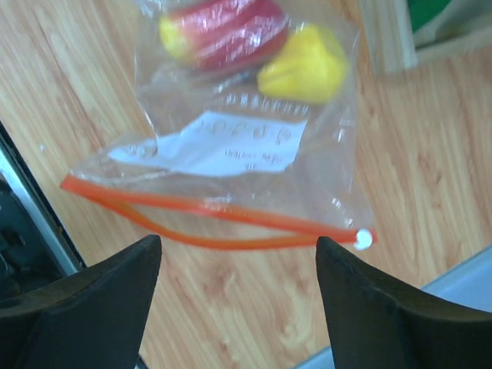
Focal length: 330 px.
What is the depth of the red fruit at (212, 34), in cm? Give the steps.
Actual span ≈ 11.7 cm
Endpoints: (160, 34), (286, 34)
Span in pixels = 286 − 160 = 126 px
Distance from the camera = focal length × actual span / span in pixels = 330 × 11.7 / 126 = 30.6 cm
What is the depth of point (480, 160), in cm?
46.7
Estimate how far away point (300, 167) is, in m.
0.389
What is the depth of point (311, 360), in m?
0.446
